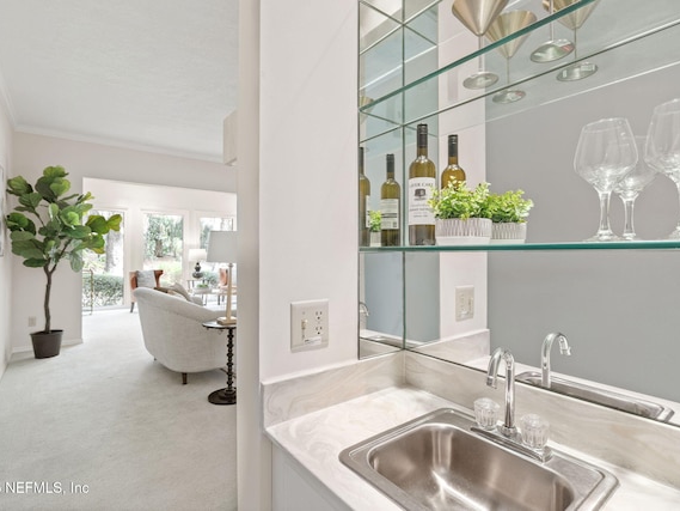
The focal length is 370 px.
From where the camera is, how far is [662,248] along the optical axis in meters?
0.61

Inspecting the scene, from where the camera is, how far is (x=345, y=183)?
1092 millimetres

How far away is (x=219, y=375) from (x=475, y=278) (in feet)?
10.7

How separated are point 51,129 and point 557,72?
5899 mm

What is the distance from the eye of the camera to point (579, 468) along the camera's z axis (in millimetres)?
741

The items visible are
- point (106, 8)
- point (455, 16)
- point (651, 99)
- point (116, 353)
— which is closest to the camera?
point (651, 99)

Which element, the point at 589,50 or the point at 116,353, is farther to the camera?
the point at 116,353

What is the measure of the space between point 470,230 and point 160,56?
3.22 meters

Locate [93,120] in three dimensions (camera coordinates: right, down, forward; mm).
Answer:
(-3020, -1657, 4523)

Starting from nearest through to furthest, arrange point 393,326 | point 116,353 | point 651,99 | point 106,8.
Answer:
point 651,99, point 393,326, point 106,8, point 116,353

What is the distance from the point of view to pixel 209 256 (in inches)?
136

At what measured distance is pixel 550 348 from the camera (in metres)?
0.89

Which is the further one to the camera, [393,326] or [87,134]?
[87,134]

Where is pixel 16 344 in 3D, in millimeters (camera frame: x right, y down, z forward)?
(-3926, 1073, 4467)

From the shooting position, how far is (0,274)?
367 cm

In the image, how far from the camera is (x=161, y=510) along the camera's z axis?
71.6 inches

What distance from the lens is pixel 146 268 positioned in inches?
291

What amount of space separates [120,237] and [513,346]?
25.8 feet

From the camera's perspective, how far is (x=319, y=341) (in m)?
1.04

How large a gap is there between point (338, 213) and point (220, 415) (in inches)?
93.5

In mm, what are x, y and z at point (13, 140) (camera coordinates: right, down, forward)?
(-4044, -1422, 4569)

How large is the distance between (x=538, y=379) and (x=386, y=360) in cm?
43
